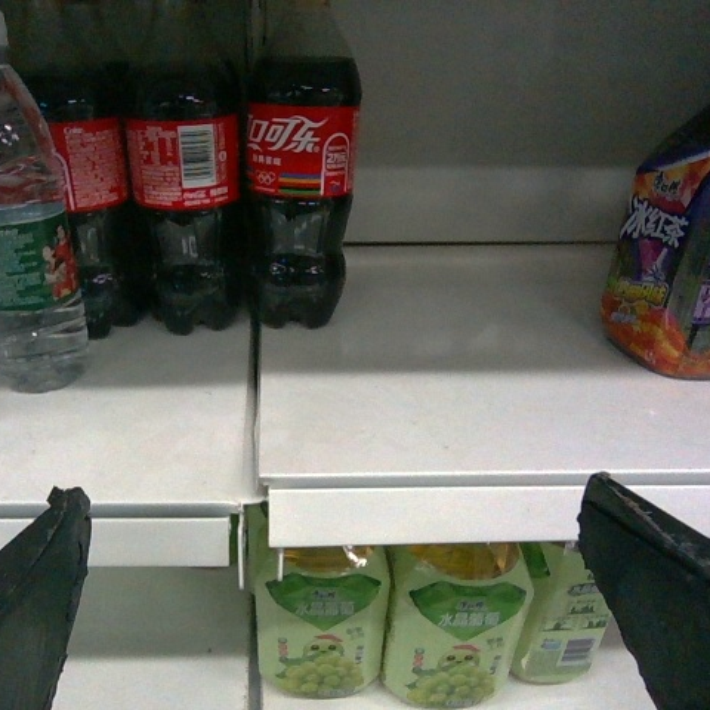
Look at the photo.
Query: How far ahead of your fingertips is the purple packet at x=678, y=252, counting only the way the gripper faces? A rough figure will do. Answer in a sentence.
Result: Looking down the gripper's axis, the fingertips are behind the purple packet at x=678, y=252 by 28cm.
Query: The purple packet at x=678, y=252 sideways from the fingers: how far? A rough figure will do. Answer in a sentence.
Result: Centering the tool tip on the purple packet at x=678, y=252 calls for a sideways translation of 23cm right.
